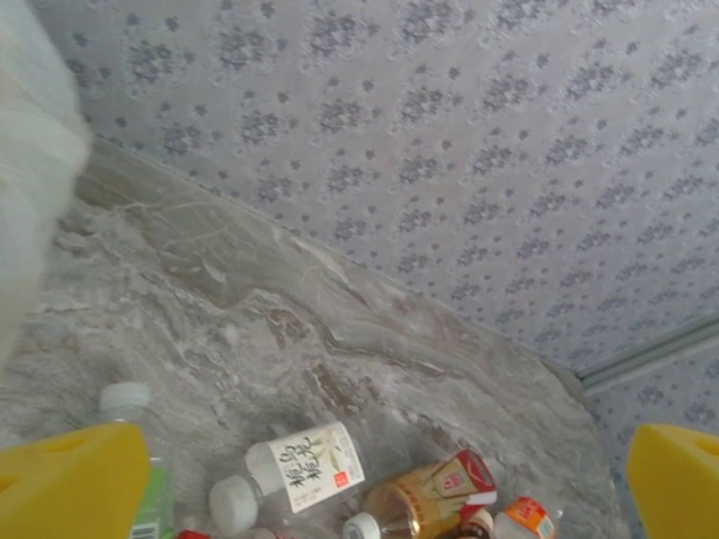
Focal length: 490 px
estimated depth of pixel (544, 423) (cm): 78.1
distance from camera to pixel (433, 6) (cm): 42.9
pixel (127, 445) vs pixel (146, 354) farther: pixel (146, 354)
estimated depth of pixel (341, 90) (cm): 49.2
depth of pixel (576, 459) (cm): 78.7
